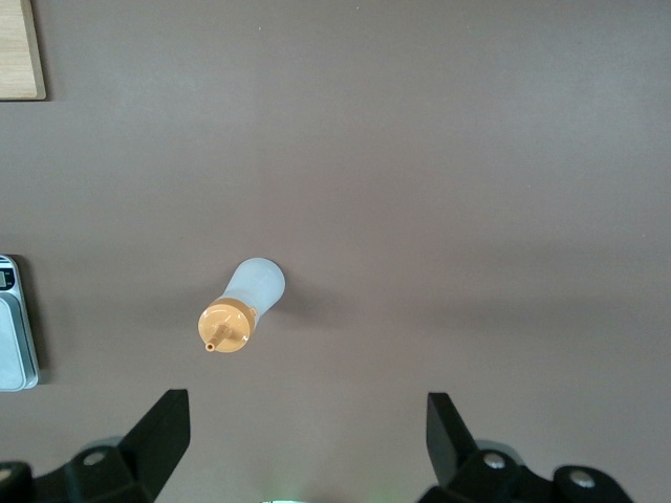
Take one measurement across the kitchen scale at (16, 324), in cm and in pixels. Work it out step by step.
Physical size ≈ 16.7 cm
Edges: (19, 276), (19, 390)
Apparent size = 390 - 276 = 114 px
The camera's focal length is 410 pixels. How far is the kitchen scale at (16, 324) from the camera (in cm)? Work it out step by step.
Depth = focal length × physical size / apparent size = 410 × 16.7 / 114 = 60.1 cm
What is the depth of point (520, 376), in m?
0.57
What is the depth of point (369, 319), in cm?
56.3
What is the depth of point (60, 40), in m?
0.50
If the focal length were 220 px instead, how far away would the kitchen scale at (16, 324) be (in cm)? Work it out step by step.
Depth = focal length × physical size / apparent size = 220 × 16.7 / 114 = 32.2 cm
